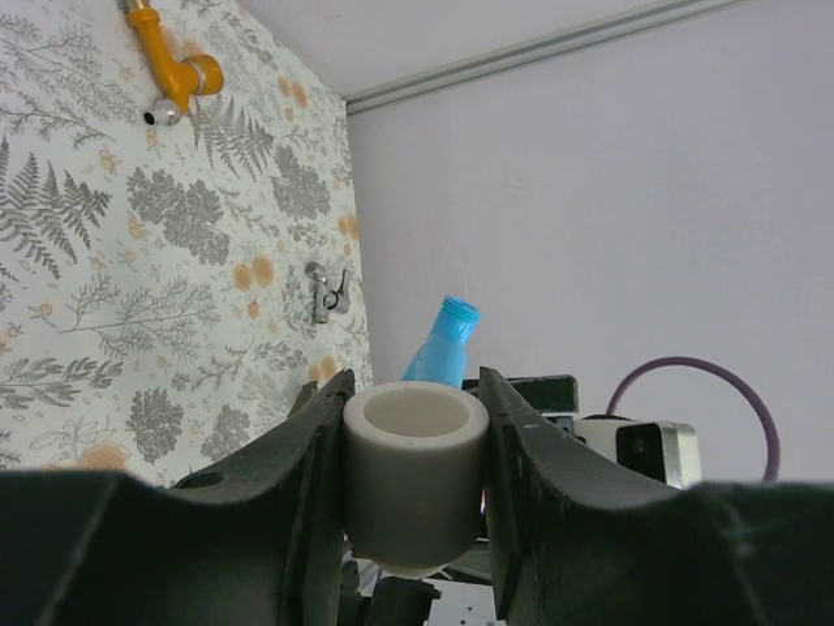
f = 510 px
Query: Where would you grab the orange faucet, its right or left side, to pull it in toward the middle of the image?
Result: Right
Query: If the white elbow fitting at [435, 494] and the orange faucet swapped places, would the white elbow fitting look bigger to the camera afterward?
Result: No
Query: If both were identical tools, which would look smaller to this wrist camera, the orange faucet or the white elbow fitting?
Result: The orange faucet
Query: If the robot must leave behind whichever item appears nearer the top of the photo, which of the white elbow fitting or the orange faucet does it take?
Result: The white elbow fitting
Query: If the image were wrongly displayed as its mirror image, which way would one look from the orange faucet to find the white elbow fitting, right or left?
Result: Left
Query: Using the usual image convention with the origin at the top-left corner, which has a greater row index: the white elbow fitting or the orange faucet?
Result: The white elbow fitting
